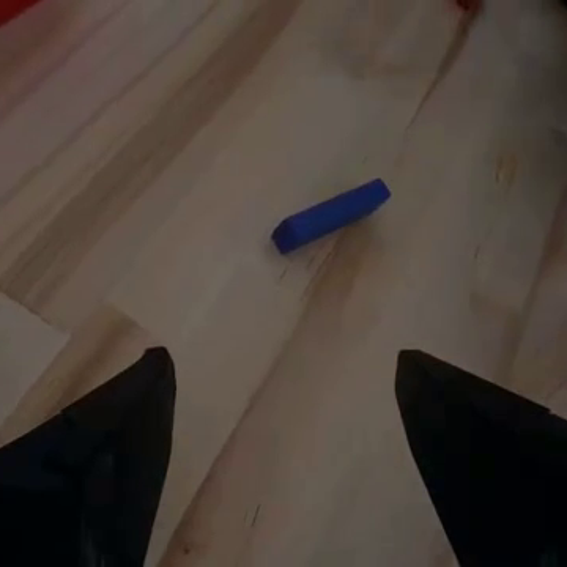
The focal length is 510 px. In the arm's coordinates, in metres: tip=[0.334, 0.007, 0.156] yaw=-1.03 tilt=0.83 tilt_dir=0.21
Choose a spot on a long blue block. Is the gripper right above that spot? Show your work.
Long blue block: pixel (356, 203)
Going straight down, the gripper lands at: (157, 454)
Gap right in the picture: about 0.103 m
Gap up in the picture: about 0.144 m
Picture right, in the arm's axes = (cos(yaw), sin(yaw)) = (cos(-1.03), sin(-1.03)) = (0.515, -0.857)
Picture up, in the arm's axes = (-sin(yaw), cos(yaw)) = (0.857, 0.515)
Move = gap right * picture right + gap up * picture up = 0.103 * (0.515, -0.857) + 0.144 * (0.857, 0.515) = (0.176, -0.014) m
Goal = tip + move = (0.334, 0.007) + (0.176, -0.014) = (0.510, -0.007) m
Distance to move = sqrt(0.176^2 + (-0.014)^2) = 0.177 m
Lined up (within 0.02 m)? 0.177 >= 0.02, so no
